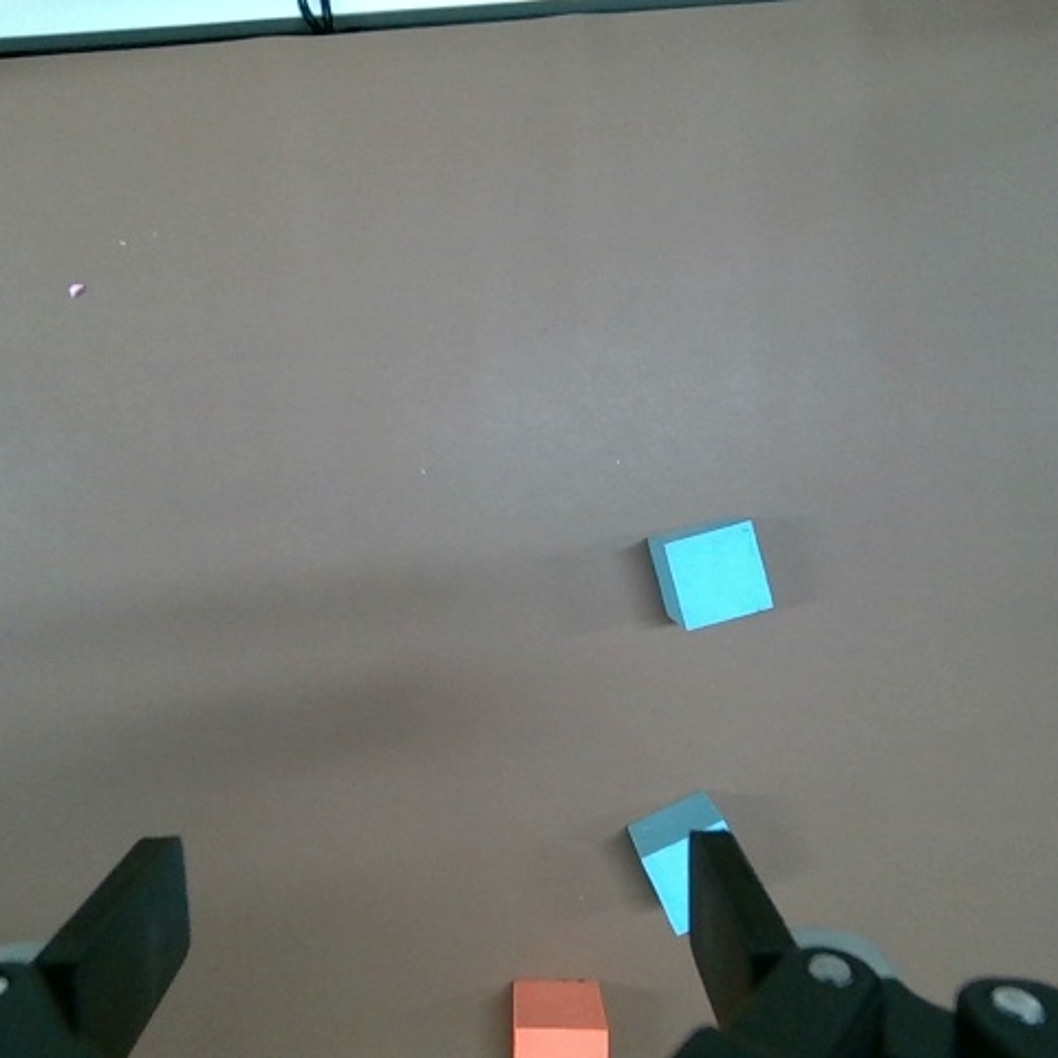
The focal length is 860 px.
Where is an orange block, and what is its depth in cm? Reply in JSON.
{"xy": [558, 1015], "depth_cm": 57.9}
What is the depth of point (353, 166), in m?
0.589
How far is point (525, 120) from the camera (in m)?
0.588
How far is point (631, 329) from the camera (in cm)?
59.6
